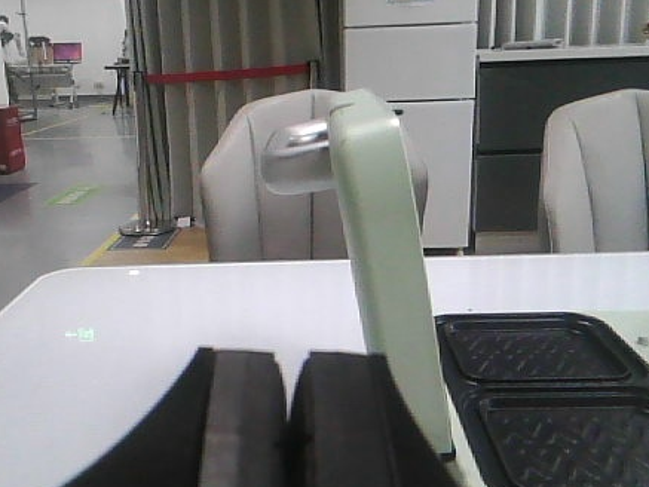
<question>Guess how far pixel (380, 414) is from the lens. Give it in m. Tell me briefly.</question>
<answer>Pixel (380, 414) is at a depth of 0.098 metres.</answer>
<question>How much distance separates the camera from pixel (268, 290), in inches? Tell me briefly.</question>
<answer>Seen from the camera, pixel (268, 290) lies at a depth of 32.8 inches.</answer>
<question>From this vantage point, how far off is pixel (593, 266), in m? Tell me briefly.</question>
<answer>Relative to the camera, pixel (593, 266) sits at a depth of 0.894 metres.</answer>
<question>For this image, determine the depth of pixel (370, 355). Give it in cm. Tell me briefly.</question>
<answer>In camera coordinates, pixel (370, 355) has a depth of 11.5 centimetres.</answer>
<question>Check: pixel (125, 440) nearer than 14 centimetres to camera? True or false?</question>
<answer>true</answer>
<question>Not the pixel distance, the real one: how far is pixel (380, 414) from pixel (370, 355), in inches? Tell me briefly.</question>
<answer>The straight-line distance between pixel (380, 414) and pixel (370, 355) is 0.7 inches.</answer>
